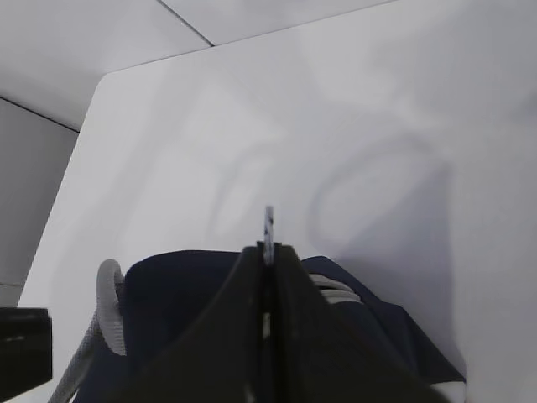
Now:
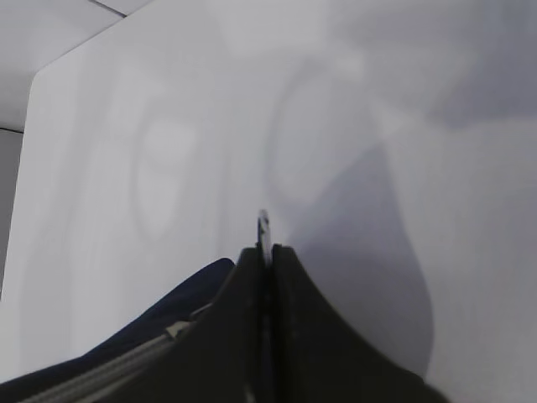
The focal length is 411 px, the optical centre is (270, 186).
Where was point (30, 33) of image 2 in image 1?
[119, 41]
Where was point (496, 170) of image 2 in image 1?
out of view
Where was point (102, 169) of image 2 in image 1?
[167, 168]
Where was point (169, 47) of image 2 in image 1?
[252, 80]
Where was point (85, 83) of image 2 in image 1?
[159, 93]
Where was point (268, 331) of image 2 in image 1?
on the gripper
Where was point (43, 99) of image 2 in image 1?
[109, 98]
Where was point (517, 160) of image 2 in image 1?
out of view
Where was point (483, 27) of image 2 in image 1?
out of view
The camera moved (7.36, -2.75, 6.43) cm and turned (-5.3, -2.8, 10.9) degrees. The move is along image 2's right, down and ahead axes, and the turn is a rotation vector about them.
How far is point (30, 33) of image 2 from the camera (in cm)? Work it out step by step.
In image 1: (119, 41)
Lens distortion: small
With the camera's turn undone = (119, 41) rotated by (5.3, 2.8, -10.9) degrees = (108, 30)
Disparity in x = 108 - 30 = 78 px
Pixels from centre = 108 - 270 = -162 px
Depth = (focal length × move right - pixels from centre × move ahead) / disparity = (411 × 7.36 - (-162) × 6.43) / 78 = (3024.96 - (-1041.66)) / 78 = 4066.62 / 78 = 52.1 cm
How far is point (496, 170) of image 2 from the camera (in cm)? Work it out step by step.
In image 1: out of view, so can't triangulate
Depth by eye ≈ 20.0 cm
